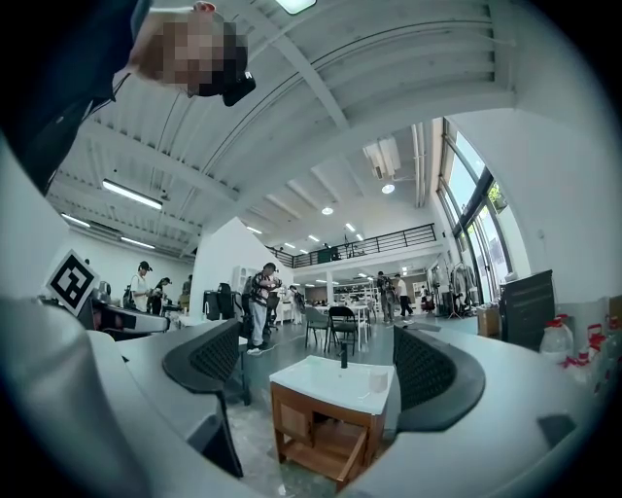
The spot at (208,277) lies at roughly 115.5 inches from the camera.
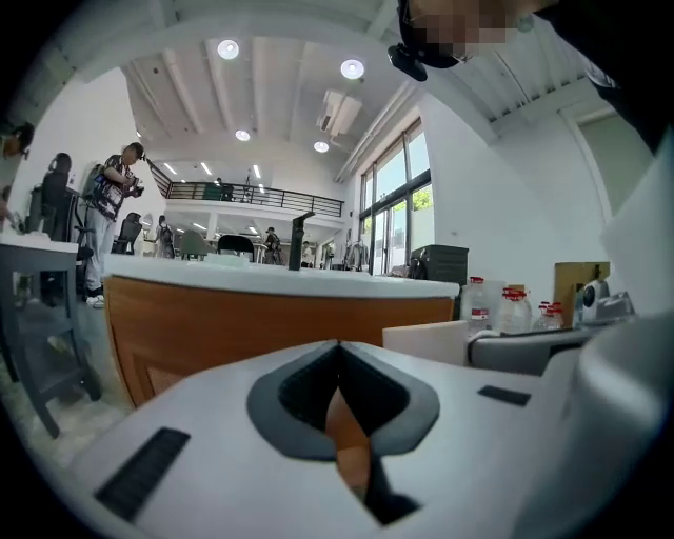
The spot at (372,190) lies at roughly 195.6 inches from the camera.
